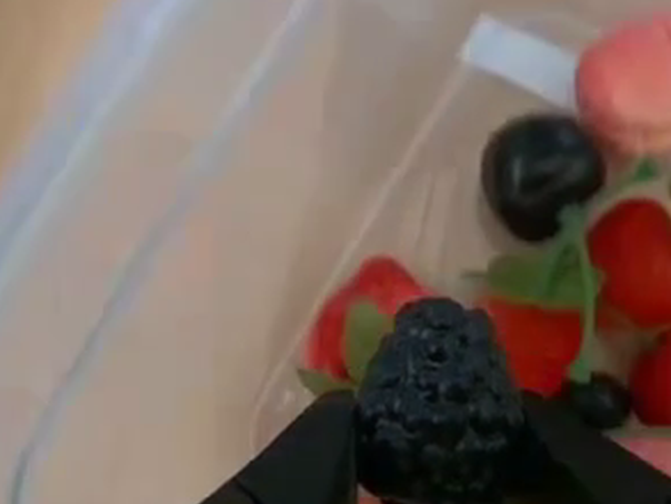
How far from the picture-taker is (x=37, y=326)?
182 mm

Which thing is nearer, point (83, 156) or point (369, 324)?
point (369, 324)

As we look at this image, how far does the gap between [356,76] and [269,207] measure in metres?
0.039

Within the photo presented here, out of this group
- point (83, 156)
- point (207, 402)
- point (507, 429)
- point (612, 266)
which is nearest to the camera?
point (507, 429)

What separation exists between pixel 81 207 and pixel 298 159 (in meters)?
0.056

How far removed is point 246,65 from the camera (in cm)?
19.1

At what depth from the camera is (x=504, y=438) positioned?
91mm

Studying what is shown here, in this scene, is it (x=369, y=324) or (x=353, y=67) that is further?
(x=353, y=67)

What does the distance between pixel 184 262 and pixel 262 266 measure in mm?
20

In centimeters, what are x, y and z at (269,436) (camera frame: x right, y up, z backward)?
(-1.5, -4.2, -16.7)

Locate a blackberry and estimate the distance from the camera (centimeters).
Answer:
(433, 406), 9.1 centimeters

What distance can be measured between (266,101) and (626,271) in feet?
0.314

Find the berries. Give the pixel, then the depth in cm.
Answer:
(649, 266), 14.2 cm

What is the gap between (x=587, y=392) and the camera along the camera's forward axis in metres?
0.140

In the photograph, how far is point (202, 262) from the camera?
18.0 centimetres

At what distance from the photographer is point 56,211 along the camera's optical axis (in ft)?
0.623

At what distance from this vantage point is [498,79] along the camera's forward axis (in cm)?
17.8

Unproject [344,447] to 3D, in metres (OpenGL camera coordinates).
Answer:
(0.001, -0.022, -0.083)

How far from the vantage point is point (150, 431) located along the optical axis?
0.170 meters
